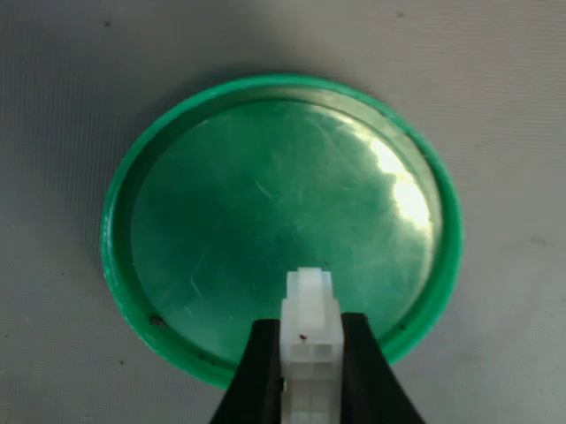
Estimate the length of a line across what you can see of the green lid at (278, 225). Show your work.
True span ≈ 8.6 cm
Edge pixels: (102, 252), (456, 198)
Apparent span = √((456 − 102)² + (252 − 198)²) = 358 px
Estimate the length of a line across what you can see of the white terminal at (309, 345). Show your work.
True span ≈ 1.1 cm
Edge pixels: (279, 345), (342, 345)
Apparent span = 342 − 279 = 63 px
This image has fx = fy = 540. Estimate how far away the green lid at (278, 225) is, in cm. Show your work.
Distance = focal length × true span / apparent span = 540 × 8.6 / 358 = 13.0 cm
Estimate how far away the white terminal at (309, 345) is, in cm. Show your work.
Distance = focal length × true span / apparent span = 540 × 1.1 / 63 = 9.4 cm
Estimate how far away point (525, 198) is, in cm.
13.7
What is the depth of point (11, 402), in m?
0.14
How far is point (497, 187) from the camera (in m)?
0.14
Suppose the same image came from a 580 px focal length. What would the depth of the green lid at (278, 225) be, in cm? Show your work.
Distance = focal length × true span / apparent span = 580 × 8.6 / 358 = 13.9 cm
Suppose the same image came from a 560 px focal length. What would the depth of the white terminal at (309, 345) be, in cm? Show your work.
Distance = focal length × true span / apparent span = 560 × 1.1 / 63 = 9.8 cm
